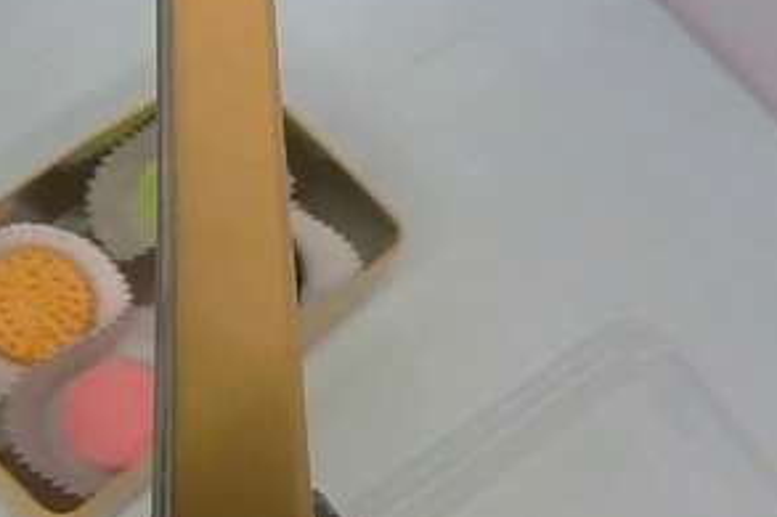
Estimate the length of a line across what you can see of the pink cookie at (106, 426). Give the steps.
True size ~ 4.3 cm
Endpoints: (106, 364), (106, 467)
Size in the image = 467 - 364 = 103 px
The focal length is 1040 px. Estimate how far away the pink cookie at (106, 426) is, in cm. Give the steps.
Distance = focal length * true size / size in the image = 1040 * 4.3 / 103 = 43.4 cm
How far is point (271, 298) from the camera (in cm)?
9.8
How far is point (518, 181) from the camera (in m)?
0.511
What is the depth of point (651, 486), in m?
0.463
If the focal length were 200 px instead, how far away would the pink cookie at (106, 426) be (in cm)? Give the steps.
Distance = focal length * true size / size in the image = 200 * 4.3 / 103 = 8.3 cm
